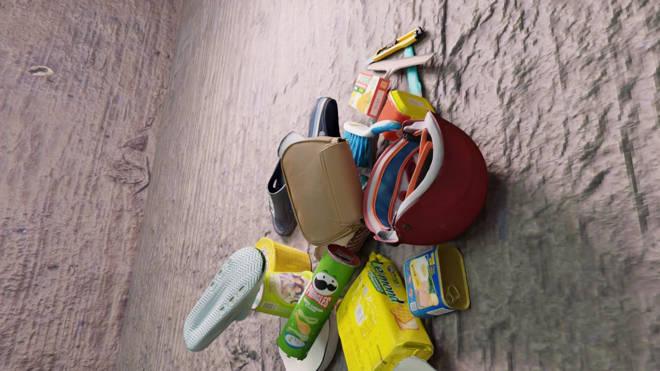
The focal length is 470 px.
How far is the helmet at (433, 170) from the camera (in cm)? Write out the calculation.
Edge pixels: (428, 110), (428, 244)
Physical size across the view ~ 21.5 cm
Size in pixels = 244 - 110 = 134 px
Distance = focal length * physical size / size in pixels = 470 * 21.5 / 134 = 75.4 cm
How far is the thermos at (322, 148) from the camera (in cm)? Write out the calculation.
Edge pixels: (283, 176), (367, 176)
Physical size across the view ~ 17.7 cm
Size in pixels = 367 - 283 = 84 px
Distance = focal length * physical size / size in pixels = 470 * 17.7 / 84 = 99.0 cm
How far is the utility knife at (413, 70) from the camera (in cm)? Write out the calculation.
Edge pixels: (409, 45), (418, 96)
Physical size across the view ~ 10.5 cm
Size in pixels = sqrt((418 - 409)**2 + (96 - 45)**2) = 52 px
Distance = focal length * physical size / size in pixels = 470 * 10.5 / 52 = 94.9 cm
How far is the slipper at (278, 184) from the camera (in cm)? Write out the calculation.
Edge pixels: (290, 132), (281, 236)
Physical size across the view ~ 27.1 cm
Size in pixels = sqrt((290 - 281)**2 + (236 - 132)**2) = 104 px
Distance = focal length * physical size / size in pixels = 470 * 27.1 / 104 = 122.5 cm
